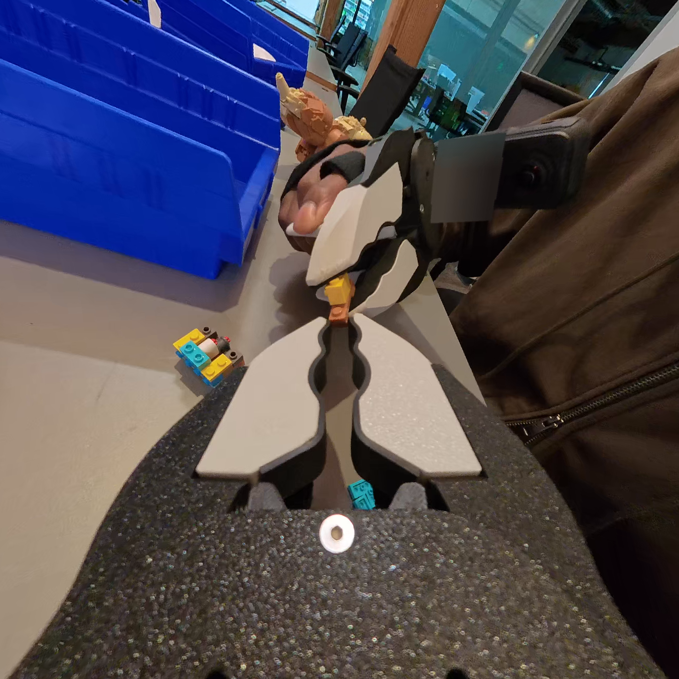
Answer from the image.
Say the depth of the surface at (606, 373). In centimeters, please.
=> About 22.0 centimeters from the camera.
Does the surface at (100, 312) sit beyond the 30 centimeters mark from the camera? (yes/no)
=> no
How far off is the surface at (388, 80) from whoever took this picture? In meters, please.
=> About 0.896 meters from the camera.
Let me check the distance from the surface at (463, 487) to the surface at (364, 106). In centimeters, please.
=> Approximately 126.7 centimeters.
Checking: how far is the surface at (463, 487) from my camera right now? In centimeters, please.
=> Maybe 6.1 centimeters.
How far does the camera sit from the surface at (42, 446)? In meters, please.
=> Around 0.132 meters.
